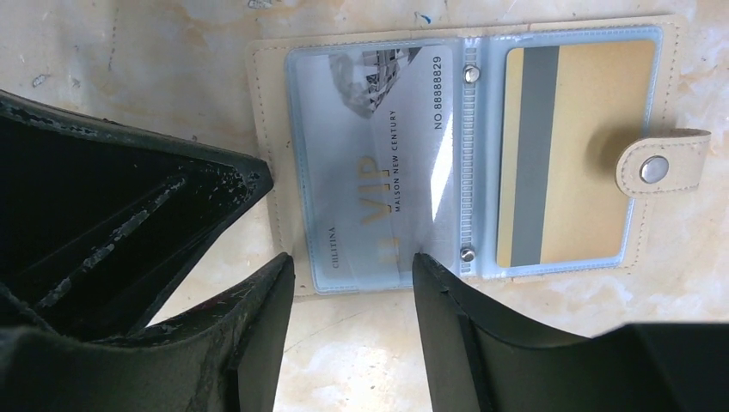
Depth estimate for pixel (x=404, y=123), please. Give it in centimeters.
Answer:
Depth: 14.4 centimeters.
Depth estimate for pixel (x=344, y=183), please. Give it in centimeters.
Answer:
Depth: 15.0 centimeters.
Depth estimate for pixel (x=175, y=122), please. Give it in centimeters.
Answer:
Depth: 14.0 centimeters.
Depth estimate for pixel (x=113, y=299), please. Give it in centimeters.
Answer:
Depth: 10.2 centimeters.
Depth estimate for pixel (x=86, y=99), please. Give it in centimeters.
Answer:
Depth: 13.6 centimeters.
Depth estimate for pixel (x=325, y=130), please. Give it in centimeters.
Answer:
Depth: 14.4 centimeters.
